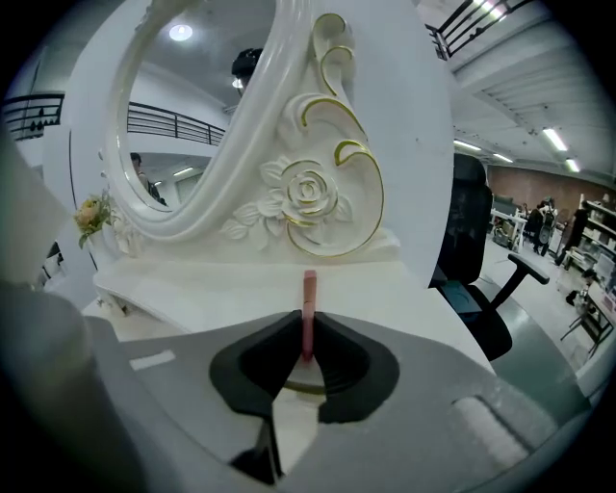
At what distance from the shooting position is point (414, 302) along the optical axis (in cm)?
12.0

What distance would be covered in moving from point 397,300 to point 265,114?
0.238m

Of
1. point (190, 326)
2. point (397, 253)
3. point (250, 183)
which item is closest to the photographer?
point (190, 326)

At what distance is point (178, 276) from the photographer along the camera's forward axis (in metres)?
0.187

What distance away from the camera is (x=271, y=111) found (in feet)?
0.399

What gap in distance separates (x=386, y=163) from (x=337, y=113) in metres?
0.075

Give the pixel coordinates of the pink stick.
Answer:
[310,306]

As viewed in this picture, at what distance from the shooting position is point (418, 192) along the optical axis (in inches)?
6.26

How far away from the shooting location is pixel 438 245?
20.2 cm

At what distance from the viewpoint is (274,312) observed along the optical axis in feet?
0.440

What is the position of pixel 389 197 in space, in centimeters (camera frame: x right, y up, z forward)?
(9.4, 5.2, 15.1)

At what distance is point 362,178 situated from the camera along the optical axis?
0.143 metres

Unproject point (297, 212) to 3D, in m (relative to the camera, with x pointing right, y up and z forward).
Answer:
(-0.011, 0.034, 0.162)

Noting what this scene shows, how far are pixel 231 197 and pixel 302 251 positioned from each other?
0.113 m

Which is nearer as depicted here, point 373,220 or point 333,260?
point 373,220

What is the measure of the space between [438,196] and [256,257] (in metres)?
0.285

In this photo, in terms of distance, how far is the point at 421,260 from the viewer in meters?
0.200

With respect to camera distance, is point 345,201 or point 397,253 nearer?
point 345,201
